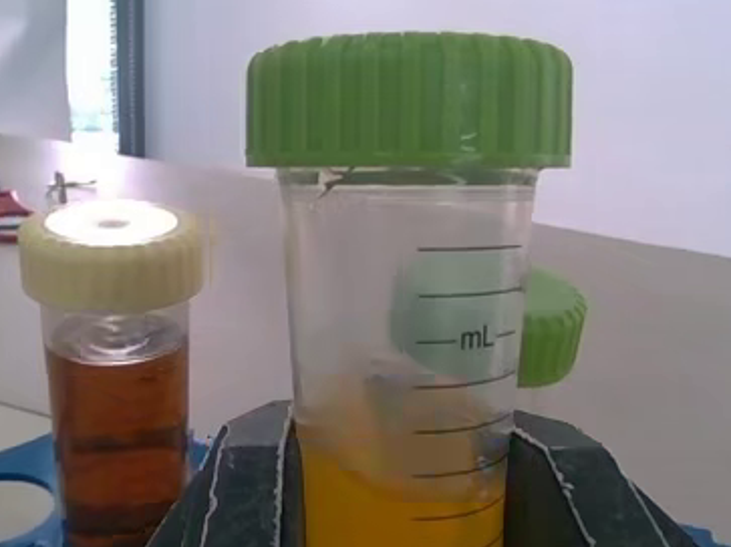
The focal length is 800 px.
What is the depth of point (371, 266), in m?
0.075
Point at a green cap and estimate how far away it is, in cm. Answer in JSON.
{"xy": [363, 99], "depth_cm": 7.0}
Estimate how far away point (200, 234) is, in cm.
15.8
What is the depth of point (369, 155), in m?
0.071
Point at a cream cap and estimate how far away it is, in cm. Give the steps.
Location: (121, 256)
Opposite edges: (21, 256), (204, 256)
Span in pixels = 204 − 21 = 183 px
Actual span ≈ 3.4 cm
Depth = focal length × actual span / span in pixels = 800 × 3.4 / 183 = 14.9 cm
